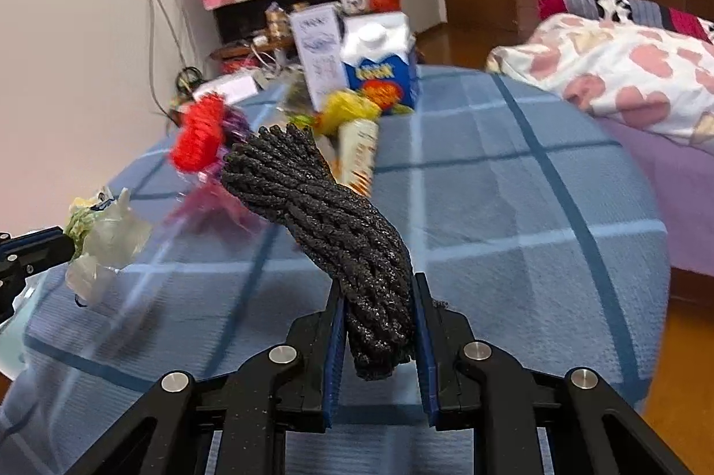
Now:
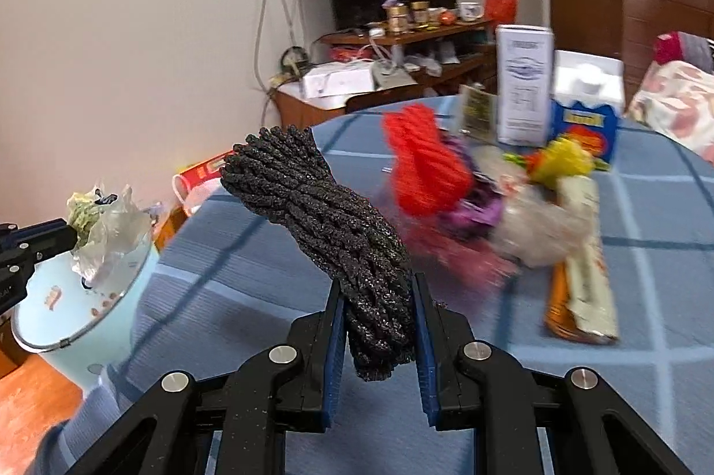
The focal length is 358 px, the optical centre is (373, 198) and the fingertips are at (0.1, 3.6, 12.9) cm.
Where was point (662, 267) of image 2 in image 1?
[438, 181]
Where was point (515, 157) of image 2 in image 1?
[307, 118]
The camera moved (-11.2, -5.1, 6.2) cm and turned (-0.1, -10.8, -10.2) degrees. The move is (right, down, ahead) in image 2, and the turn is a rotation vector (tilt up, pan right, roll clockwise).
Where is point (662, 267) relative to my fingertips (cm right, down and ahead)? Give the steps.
In image 1: (438, 181)
Lens distortion: too large to triangulate
Depth ≈ 19.7 cm
Right of the camera ≈ 21.4 cm
Down from the camera ≈ 5.1 cm
From the fingertips = (right, down, depth) − fingertips = (21.4, 5.1, 19.7) − (0.1, 3.6, 12.9) = (21.3, 1.5, 6.8) cm
Would closing now pinch that exact spot? no
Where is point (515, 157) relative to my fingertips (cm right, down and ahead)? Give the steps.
In image 1: (307, 118)
Lens distortion: too large to triangulate
Depth ≈ 30.3 cm
Right of the camera ≈ 12.7 cm
Down from the camera ≈ -3.6 cm
From the fingertips = (right, down, depth) − fingertips = (12.7, -3.6, 30.3) − (0.1, 3.6, 12.9) = (12.6, -7.2, 17.4) cm
Would closing now pinch that exact spot? no
